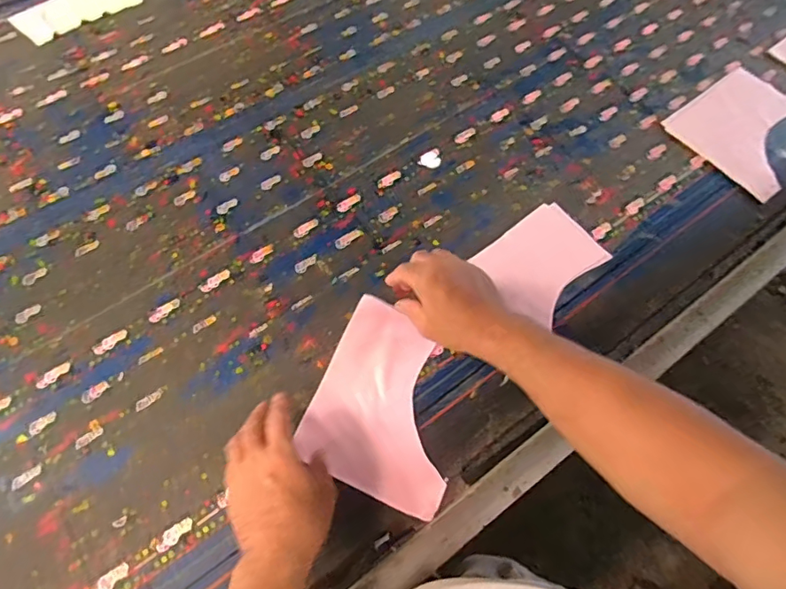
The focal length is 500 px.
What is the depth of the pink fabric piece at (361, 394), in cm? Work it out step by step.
Edges: (430, 340), (356, 490)
Real size ~ 20.3 cm
Size in pixels = sqrt((430 - 356)**2 + (490 - 340)**2) = 167 px
Distance from the camera = focal length * real size / size in pixels = 500 * 20.3 / 167 = 60.8 cm
